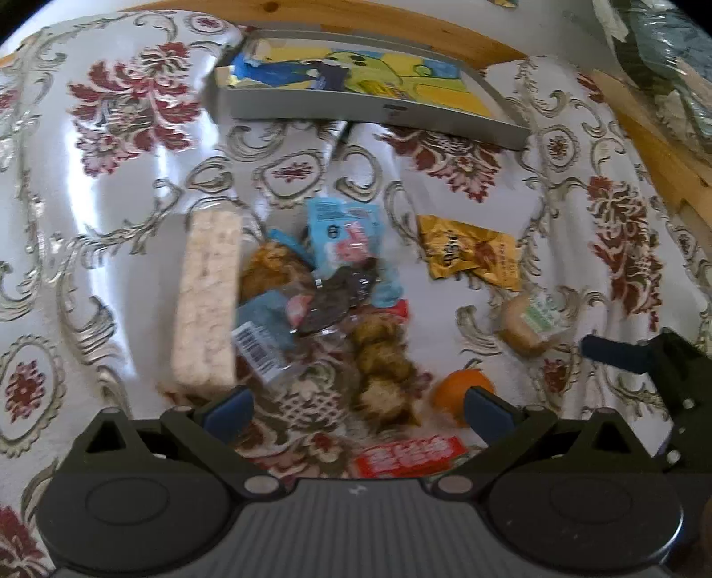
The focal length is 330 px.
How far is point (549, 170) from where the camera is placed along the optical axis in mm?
357

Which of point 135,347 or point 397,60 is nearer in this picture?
point 135,347

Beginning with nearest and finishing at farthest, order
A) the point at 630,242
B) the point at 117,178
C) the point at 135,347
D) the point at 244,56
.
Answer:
the point at 135,347
the point at 117,178
the point at 630,242
the point at 244,56

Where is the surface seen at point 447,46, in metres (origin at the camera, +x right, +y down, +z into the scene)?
(0.153, -0.454, 0.423)

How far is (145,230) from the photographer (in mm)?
209

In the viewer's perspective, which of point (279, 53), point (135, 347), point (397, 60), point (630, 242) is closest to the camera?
point (135, 347)

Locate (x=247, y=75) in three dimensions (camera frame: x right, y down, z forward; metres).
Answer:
(-0.127, -0.265, 0.292)

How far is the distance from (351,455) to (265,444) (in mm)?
45

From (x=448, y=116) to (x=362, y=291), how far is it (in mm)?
232

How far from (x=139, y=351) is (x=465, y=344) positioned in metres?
0.218

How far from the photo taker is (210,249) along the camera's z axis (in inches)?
7.70

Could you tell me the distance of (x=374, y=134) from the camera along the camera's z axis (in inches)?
11.85

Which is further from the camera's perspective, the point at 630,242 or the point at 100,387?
the point at 630,242

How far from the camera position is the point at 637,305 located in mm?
232

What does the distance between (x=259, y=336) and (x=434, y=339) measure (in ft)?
0.393

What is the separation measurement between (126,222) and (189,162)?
0.297ft

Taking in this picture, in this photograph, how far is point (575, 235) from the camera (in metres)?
0.298

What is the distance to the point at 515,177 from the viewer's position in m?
0.327

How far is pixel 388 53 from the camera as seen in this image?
42.2 cm

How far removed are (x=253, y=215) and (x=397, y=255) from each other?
12.3cm

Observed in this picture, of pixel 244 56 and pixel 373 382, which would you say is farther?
pixel 244 56

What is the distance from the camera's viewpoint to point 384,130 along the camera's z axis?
309 millimetres

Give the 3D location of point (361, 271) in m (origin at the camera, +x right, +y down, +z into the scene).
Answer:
(0.001, -0.025, 0.230)
